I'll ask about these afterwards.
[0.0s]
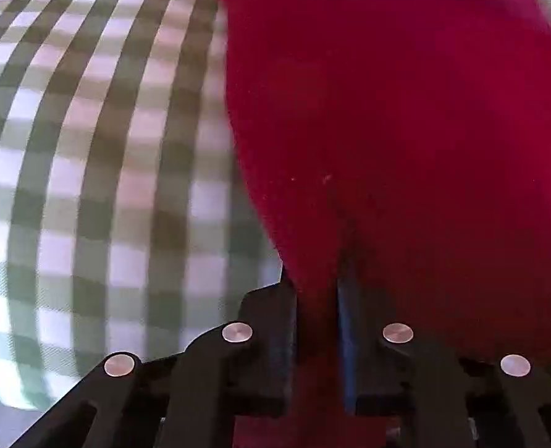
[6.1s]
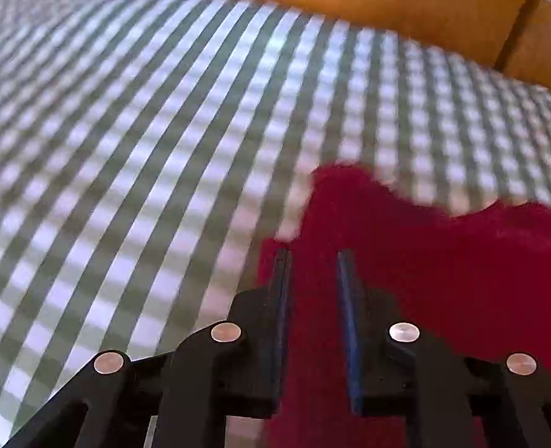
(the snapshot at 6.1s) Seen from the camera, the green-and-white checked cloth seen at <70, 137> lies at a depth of 25.8cm.
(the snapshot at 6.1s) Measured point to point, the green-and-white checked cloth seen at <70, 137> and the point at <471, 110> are 36.3cm apart.
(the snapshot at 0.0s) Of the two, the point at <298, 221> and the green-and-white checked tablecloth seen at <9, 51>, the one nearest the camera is the point at <298, 221>.
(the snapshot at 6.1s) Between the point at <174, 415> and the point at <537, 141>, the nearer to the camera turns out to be the point at <174, 415>.
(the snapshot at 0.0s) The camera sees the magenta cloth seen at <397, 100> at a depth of 16.8cm.
